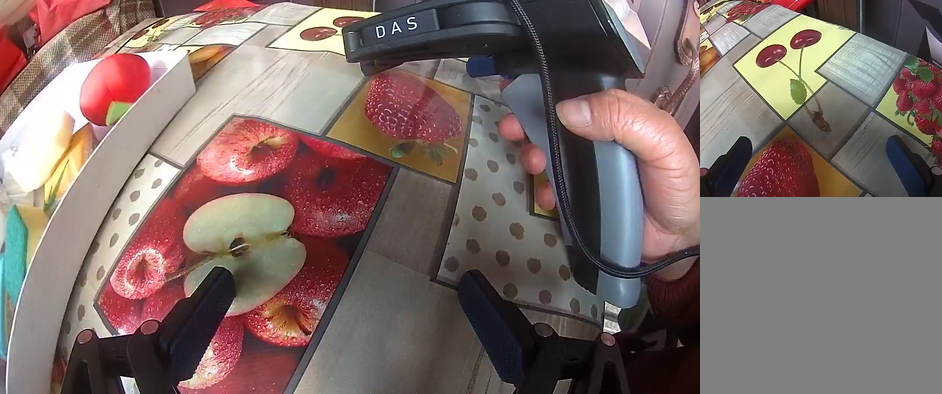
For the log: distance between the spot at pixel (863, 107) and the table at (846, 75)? The spot at pixel (863, 107) and the table at (846, 75) are 3.6 cm apart.
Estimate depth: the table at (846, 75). The table at (846, 75) appears at a camera distance of 14.7 cm.
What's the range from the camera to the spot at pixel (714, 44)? The spot at pixel (714, 44) is at a depth of 23.0 cm.
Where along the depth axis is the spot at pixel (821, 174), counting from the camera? The estimated depth of the spot at pixel (821, 174) from the camera is 10.8 cm.
